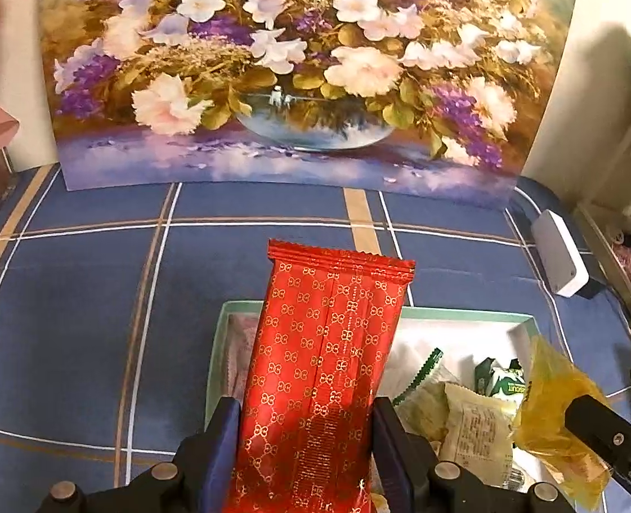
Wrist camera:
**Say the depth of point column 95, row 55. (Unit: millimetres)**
Approximately 266 mm.

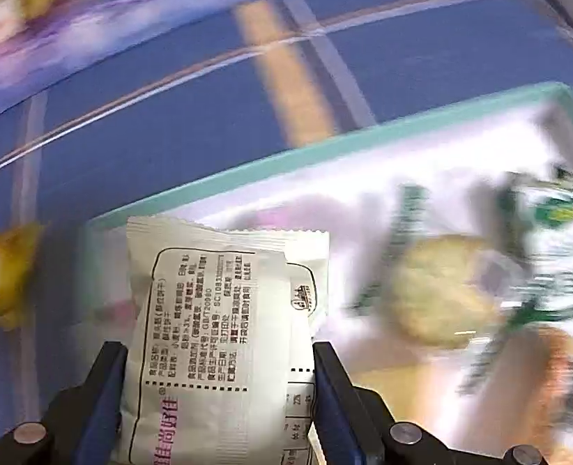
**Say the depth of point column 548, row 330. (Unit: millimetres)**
Approximately 165 mm.

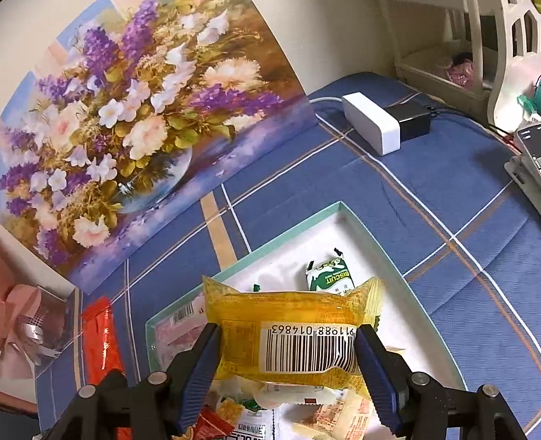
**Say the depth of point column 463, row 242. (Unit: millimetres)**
Approximately 211 mm.

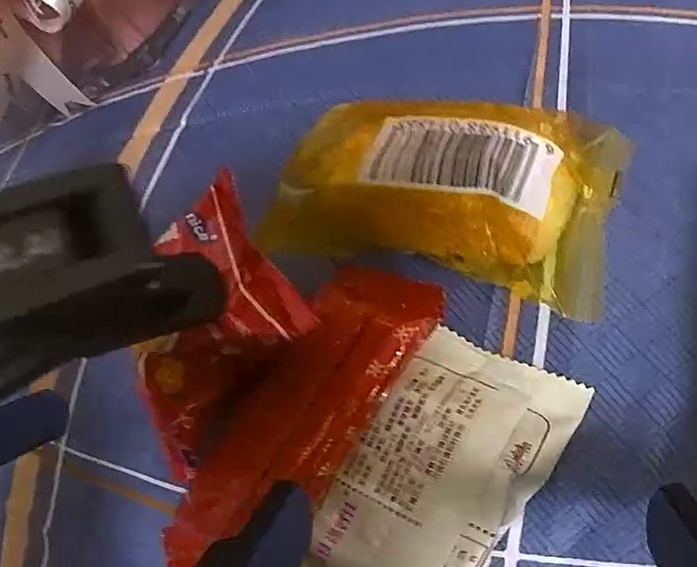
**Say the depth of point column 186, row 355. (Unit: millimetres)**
Approximately 151 mm.

